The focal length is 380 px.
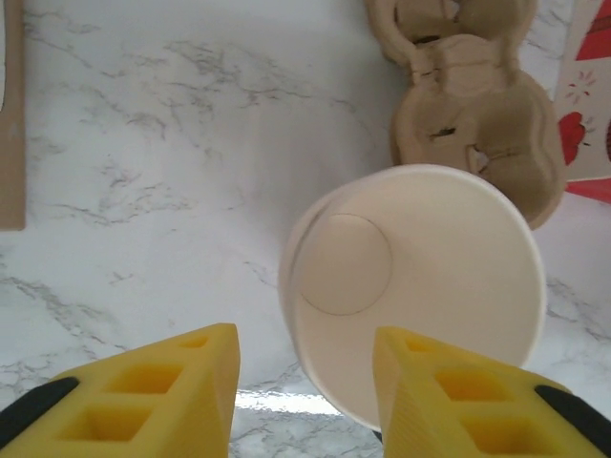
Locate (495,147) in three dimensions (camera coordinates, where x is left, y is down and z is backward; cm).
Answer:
(-13.1, -5.4, -25.3)

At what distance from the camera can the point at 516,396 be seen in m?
0.060

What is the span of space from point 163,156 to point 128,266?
0.075 meters

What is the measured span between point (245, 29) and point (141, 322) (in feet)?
0.682

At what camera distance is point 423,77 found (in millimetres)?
220

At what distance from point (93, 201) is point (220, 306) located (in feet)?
0.348

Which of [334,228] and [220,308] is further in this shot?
[220,308]

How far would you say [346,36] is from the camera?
26.2cm

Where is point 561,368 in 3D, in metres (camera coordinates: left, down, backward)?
(-0.205, 0.113, -0.295)

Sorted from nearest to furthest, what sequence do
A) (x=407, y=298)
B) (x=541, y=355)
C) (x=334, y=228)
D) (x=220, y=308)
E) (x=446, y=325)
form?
1. (x=446, y=325)
2. (x=407, y=298)
3. (x=334, y=228)
4. (x=220, y=308)
5. (x=541, y=355)

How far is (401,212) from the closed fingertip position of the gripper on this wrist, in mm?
108

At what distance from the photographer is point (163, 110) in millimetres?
243

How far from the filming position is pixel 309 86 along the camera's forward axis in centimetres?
25.8

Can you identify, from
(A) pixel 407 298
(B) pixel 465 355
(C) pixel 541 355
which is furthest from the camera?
(C) pixel 541 355

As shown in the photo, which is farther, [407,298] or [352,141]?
[352,141]

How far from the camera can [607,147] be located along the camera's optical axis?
0.782 feet

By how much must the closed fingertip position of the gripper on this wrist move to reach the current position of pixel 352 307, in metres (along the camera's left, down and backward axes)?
(-0.029, 0.020, -0.134)

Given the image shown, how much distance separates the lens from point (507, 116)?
24.2 cm

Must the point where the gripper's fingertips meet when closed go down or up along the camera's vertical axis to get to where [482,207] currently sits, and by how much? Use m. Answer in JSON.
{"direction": "up", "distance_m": 0.037}

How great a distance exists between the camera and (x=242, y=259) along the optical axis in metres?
0.253

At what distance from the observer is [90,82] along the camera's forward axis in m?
0.236

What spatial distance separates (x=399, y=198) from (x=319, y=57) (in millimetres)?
143

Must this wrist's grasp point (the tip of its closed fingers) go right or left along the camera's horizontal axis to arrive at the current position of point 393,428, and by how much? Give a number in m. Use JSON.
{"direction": "right", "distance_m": 0.017}

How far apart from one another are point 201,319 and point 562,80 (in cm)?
32.1

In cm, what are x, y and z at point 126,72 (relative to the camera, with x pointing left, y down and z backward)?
(11.5, -10.0, -23.9)

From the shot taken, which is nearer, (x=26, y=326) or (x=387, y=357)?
(x=387, y=357)
